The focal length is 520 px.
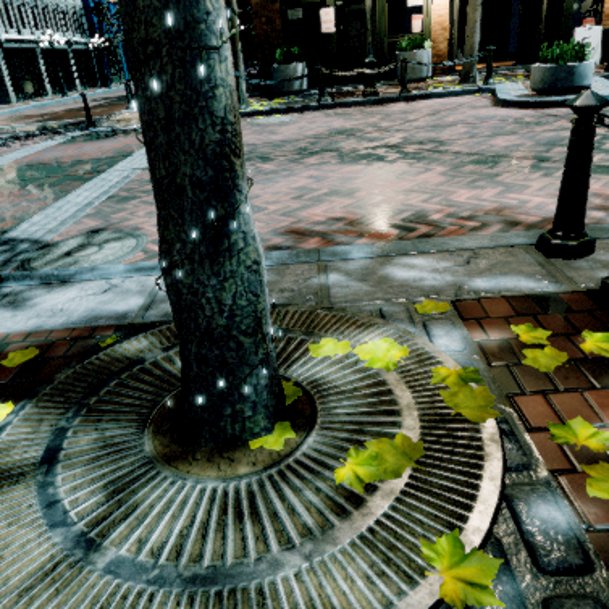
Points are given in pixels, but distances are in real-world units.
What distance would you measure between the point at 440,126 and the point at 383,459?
785cm

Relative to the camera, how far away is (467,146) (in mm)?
6844

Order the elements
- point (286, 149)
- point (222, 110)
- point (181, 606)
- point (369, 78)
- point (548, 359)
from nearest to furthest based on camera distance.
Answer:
1. point (181, 606)
2. point (222, 110)
3. point (548, 359)
4. point (286, 149)
5. point (369, 78)

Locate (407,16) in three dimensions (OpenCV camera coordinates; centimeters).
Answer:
(571, -1603, 2852)

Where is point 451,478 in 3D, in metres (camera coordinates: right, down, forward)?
(0.44, 0.52, 1.59)

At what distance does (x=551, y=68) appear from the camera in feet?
30.4

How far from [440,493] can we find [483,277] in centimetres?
161

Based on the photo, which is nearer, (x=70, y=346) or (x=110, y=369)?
(x=110, y=369)

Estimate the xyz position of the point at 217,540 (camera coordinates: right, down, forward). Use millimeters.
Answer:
(-246, 656, 1453)

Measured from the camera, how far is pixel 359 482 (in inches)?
63.0

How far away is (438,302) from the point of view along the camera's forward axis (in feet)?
8.65

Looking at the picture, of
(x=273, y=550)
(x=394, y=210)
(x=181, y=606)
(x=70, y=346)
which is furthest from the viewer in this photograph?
(x=394, y=210)

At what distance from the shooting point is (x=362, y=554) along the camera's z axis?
138cm

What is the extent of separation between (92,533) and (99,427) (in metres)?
0.51

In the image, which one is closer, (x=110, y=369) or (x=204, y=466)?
(x=204, y=466)

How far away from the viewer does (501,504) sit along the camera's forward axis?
151 centimetres

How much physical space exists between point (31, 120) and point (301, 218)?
17.9m

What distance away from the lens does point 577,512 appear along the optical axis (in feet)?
4.92

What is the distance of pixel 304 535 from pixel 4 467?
1.10 m

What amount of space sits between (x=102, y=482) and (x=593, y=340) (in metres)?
1.98

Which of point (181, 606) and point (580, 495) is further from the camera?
point (580, 495)

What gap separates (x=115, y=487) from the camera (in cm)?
166

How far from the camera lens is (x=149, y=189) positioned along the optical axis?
6.21 m
